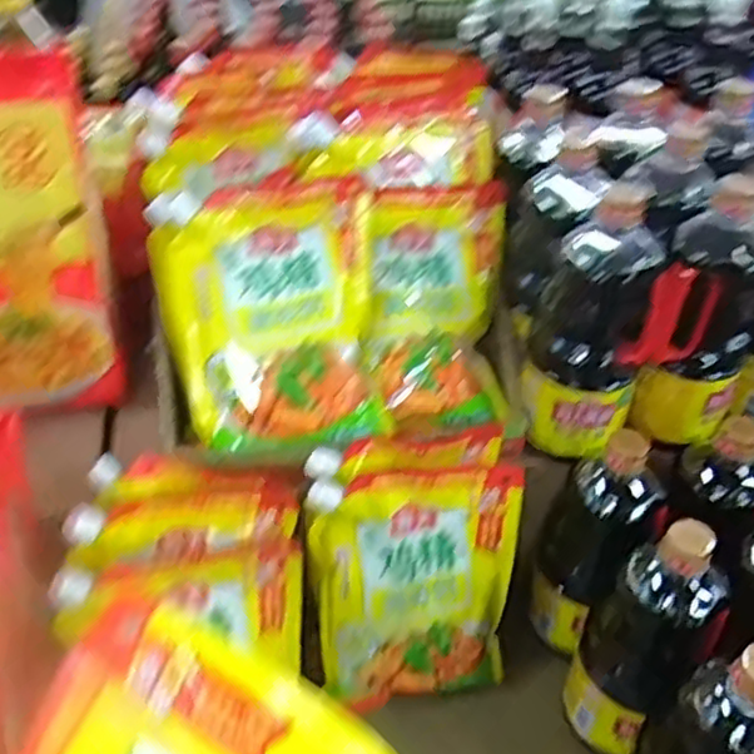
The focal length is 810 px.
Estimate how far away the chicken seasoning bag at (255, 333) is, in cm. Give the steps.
Edges: (253, 190), (280, 454)
Actual size ≈ 23.7 cm
Size in pixels = √((280 − 253)² + (454 − 190)²) = 265 px
Distance from the camera = focal length × actual size ÷ size in pixels = 810 × 23.7 ÷ 265 = 72.4 cm
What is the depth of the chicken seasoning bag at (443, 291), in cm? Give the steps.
Edges: (435, 189), (431, 431)
Actual size ≈ 22.5 cm
Size in pixels = √((435 − 431)² + (431 − 189)²) = 242 px
Distance from the camera = focal length × actual size ÷ size in pixels = 810 × 22.5 ÷ 242 = 75.3 cm
